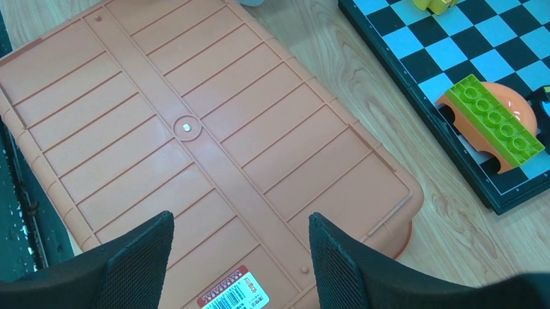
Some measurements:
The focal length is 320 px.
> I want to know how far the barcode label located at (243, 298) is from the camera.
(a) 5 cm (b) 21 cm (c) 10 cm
b
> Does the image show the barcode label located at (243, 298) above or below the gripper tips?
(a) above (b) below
b
